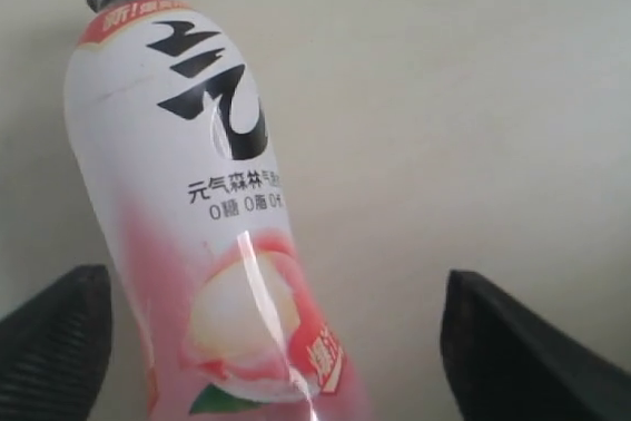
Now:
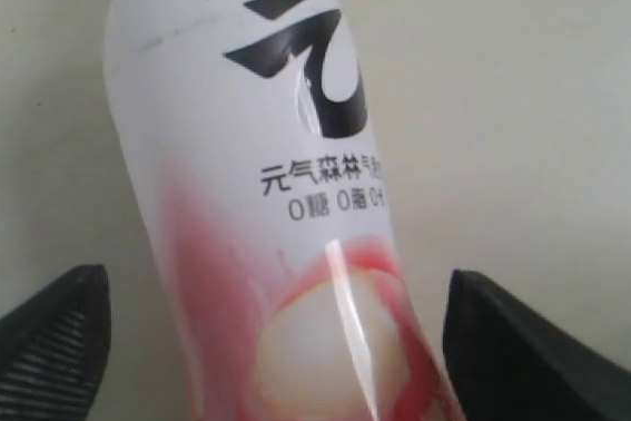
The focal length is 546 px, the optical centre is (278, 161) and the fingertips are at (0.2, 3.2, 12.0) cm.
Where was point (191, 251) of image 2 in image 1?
[140, 248]
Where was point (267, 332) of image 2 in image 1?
[198, 299]
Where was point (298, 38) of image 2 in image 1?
[212, 89]
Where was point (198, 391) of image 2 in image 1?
[151, 349]
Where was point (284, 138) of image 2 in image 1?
[203, 162]
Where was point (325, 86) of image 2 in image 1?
[232, 123]
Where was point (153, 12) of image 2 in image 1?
[102, 75]
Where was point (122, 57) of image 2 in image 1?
[81, 107]
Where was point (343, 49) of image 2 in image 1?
[247, 94]
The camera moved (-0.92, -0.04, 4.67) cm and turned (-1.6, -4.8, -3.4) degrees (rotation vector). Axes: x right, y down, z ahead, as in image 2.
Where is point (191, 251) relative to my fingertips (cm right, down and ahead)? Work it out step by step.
In image 1: (140, 248)
Lens distortion: small
With the camera's turn undone = (140, 248) rotated by (1.6, 4.8, 3.4) degrees = (184, 224)
Disparity in y = 224 - 251 = -27 px
Pixels from centre = 224 - 161 = 63 px
Depth = (focal length · move down - pixels from centre · move ahead) / disparity = (546 · (-0.04) - 63 · 4.67) / (-27) = (-21.84 - 294.21) / (-27) = -316.05 / (-27) = 11.7 cm
Right of the camera = (x - centre x) · depth / focal length = (191 - 278) · 11.7 / 546 = -1.9 cm
Down from the camera = (y - centre y) · depth / focal length = (251 - 161) · 11.7 / 546 = 1.9 cm
Offset = (right, down, depth) - fingertips = (-1.9, 1.9, 11.7) - (0.2, 3.2, 12.0) = (-2.1, -1.3, -0.3) cm
Would closing now pinch that exact spot? maybe
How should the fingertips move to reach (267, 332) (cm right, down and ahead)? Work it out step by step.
In image 1: (198, 299)
Lens distortion: small
With the camera's turn undone = (198, 299) rotated by (1.6, 4.8, 3.4) degrees = (237, 278)
Disparity in y = 278 - 332 = -54 px
Pixels from centre = 278 - 161 = 117 px
Depth = (focal length · move down - pixels from centre · move ahead) / disparity = (546 · (-0.04) - 117 · 4.67) / (-54) = (-21.84 - 546.39) / (-54) = -568.23 / (-54) = 10.5 cm
Right of the camera = (x - centre x) · depth / focal length = (267 - 278) · 10.5 / 546 = -0.2 cm
Down from the camera = (y - centre y) · depth / focal length = (332 - 161) · 10.5 / 546 = 3.3 cm
Offset = (right, down, depth) - fingertips = (-0.2, 3.3, 10.5) - (0.2, 3.2, 12.0) = (-0.4, 0.1, -1.5) cm
Would closing now pinch that exact spot? yes
